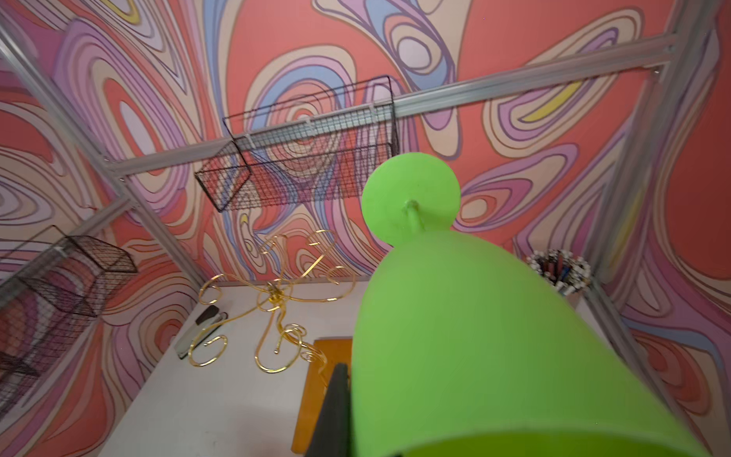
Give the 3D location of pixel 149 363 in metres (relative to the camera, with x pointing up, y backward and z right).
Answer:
(-0.390, -0.767, -0.669)

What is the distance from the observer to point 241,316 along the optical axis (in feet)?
2.581

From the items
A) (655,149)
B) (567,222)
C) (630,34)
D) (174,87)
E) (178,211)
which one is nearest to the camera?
(630,34)

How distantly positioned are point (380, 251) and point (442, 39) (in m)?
0.496

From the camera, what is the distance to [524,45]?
45.7 cm

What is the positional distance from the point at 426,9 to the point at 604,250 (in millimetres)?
615

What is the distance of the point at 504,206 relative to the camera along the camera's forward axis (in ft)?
2.111

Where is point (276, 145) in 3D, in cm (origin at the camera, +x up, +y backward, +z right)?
(18.8, -62.1, -21.9)

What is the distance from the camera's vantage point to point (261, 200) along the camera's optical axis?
0.727 meters

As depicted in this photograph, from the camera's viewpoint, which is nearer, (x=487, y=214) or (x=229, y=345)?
(x=487, y=214)

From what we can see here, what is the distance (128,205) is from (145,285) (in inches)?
9.18

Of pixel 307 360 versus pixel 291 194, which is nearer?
pixel 307 360

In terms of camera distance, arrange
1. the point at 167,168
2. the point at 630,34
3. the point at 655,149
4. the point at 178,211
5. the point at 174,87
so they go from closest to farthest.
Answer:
the point at 630,34
the point at 655,149
the point at 174,87
the point at 167,168
the point at 178,211

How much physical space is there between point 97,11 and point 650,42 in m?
0.969

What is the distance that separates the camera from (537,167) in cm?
57.9

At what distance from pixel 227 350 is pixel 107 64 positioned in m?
0.715

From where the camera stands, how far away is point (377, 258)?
0.793 metres

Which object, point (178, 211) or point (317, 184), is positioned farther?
point (178, 211)

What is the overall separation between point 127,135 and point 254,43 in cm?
44.0

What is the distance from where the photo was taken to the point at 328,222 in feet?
2.436

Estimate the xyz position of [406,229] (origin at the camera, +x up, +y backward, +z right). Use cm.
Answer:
(-0.1, -21.0, 3.1)

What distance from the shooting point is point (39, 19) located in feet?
1.635

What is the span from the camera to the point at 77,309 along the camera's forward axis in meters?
0.594
